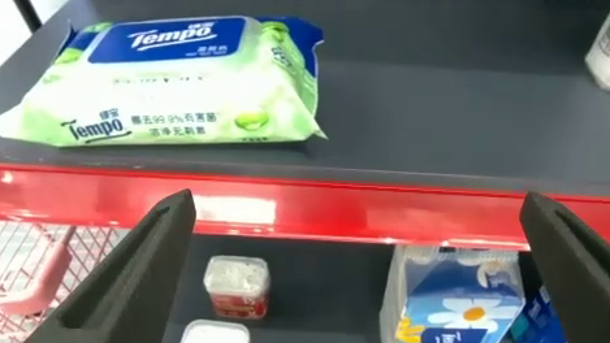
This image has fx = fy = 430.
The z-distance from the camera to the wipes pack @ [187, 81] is 10.1 inches.
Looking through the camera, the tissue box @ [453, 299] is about 18.8 inches away.
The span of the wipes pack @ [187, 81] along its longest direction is 7.1 inches.
